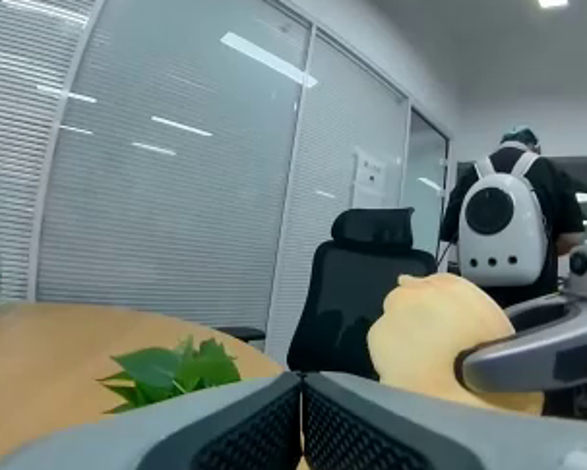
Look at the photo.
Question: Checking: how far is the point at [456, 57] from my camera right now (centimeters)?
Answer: About 293.1 centimeters from the camera.

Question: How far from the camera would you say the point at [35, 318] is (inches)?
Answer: Approximately 25.8 inches.

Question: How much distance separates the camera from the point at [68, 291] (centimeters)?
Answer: About 95.4 centimeters.

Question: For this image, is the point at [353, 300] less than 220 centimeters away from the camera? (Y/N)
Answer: Y

